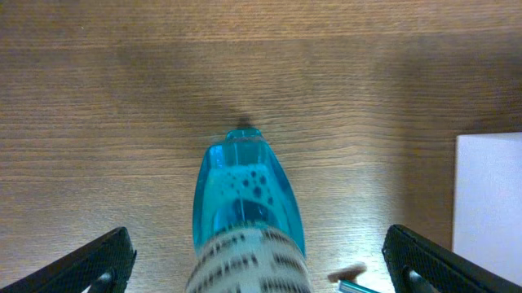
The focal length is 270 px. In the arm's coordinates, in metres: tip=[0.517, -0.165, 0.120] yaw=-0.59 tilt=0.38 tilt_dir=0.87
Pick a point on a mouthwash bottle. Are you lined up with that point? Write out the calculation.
Mouthwash bottle: pixel (247, 226)
Spot straight below the gripper: (253, 175)
Error right in the image ~ -0.004 m
Error up in the image ~ 0.014 m (measured parallel to the ground, though from here the point appears below the landing spot)
Image right, in the arm's axes = (cos(yaw), sin(yaw)) = (cos(-0.59), sin(-0.59)) = (0.831, -0.556)
Image up, in the arm's axes = (-sin(yaw), cos(yaw)) = (0.556, 0.831)
Move = error right * image right + error up * image up = -0.004 * (0.831, -0.556) + 0.014 * (0.556, 0.831) = (0.004, 0.014) m
New position = tip + move = (0.517, -0.165) + (0.004, 0.014) = (0.521, -0.151) m
Length of the move = sqrt(0.004**2 + 0.014**2) = 0.015 m
Lined up (within 0.02 m)? 0.015 < 0.02, so yes
